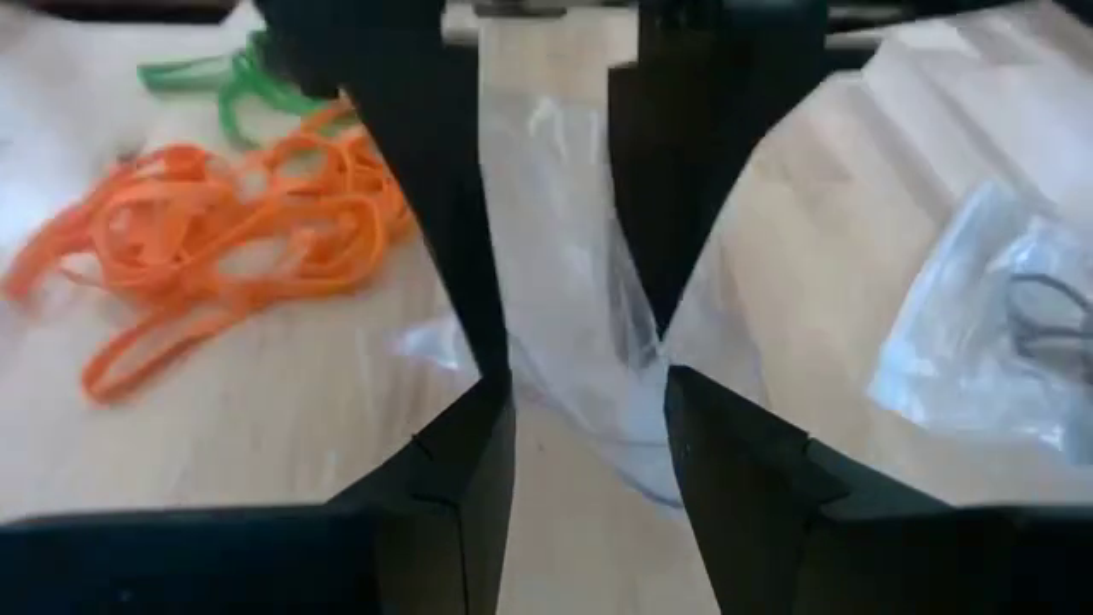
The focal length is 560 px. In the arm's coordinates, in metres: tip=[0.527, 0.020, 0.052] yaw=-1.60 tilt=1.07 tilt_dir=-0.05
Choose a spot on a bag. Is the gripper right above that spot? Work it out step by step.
Bag: at (564, 308)
Spot straight below the gripper: (576, 504)
Gap right in the image ≈ -0.002 m
Gap up in the image ≈ 0.065 m
Image right, in the arm's axes = (cos(yaw), sin(yaw)) = (cos(-1.60), sin(-1.60)) = (-0.029, -1.000)
Image up, in the arm's axes = (-sin(yaw), cos(yaw)) = (1.000, -0.029)
Move = gap right × image right + gap up × image up = -0.002 × (-0.029, -1.000) + 0.065 × (1.000, -0.029) = (0.065, 0.000) m
Target = tip + move = (0.527, 0.020) + (0.065, 0.000) = (0.592, 0.020) m
Distance to move = √(0.065² + 0.000²) = 0.065 m
Lined up (within 0.02 m)? 0.065 ≥ 0.02, so no
